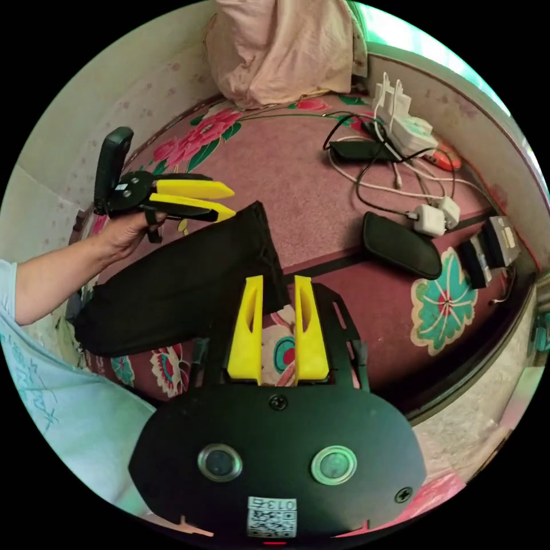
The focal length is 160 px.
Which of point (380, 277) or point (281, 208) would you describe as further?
point (281, 208)

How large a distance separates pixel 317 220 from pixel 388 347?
0.944 feet

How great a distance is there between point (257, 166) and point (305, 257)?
1.056 feet

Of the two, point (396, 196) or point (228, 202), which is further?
point (228, 202)

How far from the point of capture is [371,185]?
11.63 inches

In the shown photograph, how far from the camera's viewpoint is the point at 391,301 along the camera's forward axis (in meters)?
0.25

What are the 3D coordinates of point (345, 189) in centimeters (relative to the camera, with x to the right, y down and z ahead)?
(15.8, -20.7, 31.2)

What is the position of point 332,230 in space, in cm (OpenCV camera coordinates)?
(11.1, -10.1, 30.2)

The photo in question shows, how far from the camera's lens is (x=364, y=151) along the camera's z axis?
0.913ft

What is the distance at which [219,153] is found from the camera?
482mm

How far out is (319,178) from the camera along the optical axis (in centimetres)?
33.5

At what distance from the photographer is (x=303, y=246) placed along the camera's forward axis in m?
0.31

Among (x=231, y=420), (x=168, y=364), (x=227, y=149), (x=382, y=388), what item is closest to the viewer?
(x=231, y=420)

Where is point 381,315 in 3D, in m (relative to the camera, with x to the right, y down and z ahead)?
(0.192, 0.065, 0.253)

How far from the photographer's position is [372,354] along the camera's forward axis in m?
0.24

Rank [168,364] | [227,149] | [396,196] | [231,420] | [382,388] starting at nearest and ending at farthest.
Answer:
1. [231,420]
2. [382,388]
3. [396,196]
4. [168,364]
5. [227,149]

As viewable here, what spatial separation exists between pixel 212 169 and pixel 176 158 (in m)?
0.43

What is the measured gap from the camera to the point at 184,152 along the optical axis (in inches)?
23.72

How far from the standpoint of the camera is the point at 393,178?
287 millimetres

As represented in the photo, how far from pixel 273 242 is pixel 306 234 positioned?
7.1 cm

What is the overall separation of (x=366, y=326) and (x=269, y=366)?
0.20 m

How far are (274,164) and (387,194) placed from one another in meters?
0.31

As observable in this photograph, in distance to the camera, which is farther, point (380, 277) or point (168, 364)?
point (168, 364)
